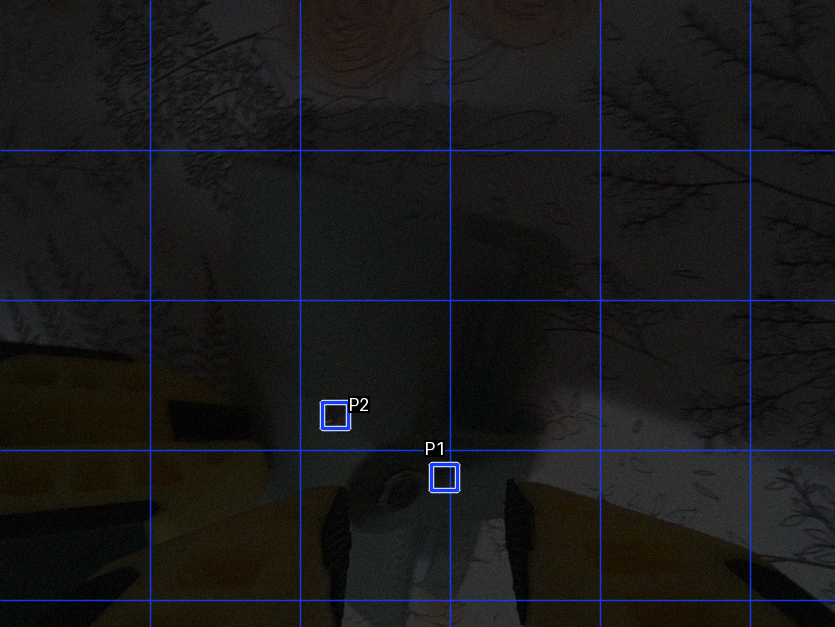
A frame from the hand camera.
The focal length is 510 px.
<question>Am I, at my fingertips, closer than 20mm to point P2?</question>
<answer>No</answer>
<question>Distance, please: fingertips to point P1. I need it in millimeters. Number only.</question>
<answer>12</answer>
